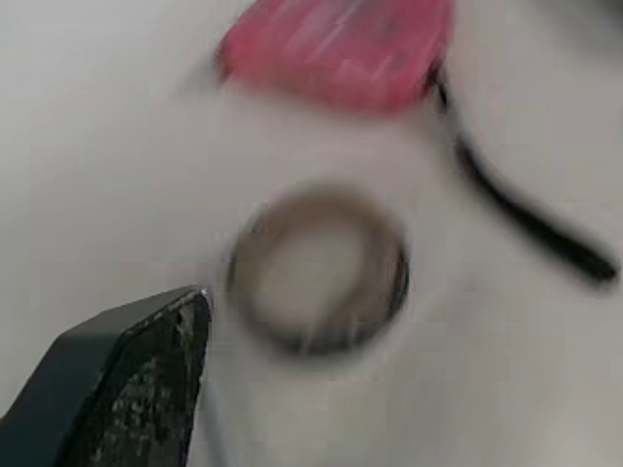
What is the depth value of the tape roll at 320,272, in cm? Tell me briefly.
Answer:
From the viewpoint of this photo, the tape roll at 320,272 is 16.1 centimetres away.
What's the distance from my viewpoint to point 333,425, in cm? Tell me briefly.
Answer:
Point 333,425 lies at roughly 14.2 centimetres from the camera.
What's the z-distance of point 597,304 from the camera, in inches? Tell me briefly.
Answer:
From the lens, point 597,304 is about 5.9 inches away.
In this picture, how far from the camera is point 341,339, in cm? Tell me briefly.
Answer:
The range from the camera to point 341,339 is 15.2 centimetres.
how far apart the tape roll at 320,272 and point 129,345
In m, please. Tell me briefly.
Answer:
Going straight from the tape roll at 320,272 to point 129,345 covers 0.087 metres.
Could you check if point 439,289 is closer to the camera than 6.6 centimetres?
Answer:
No
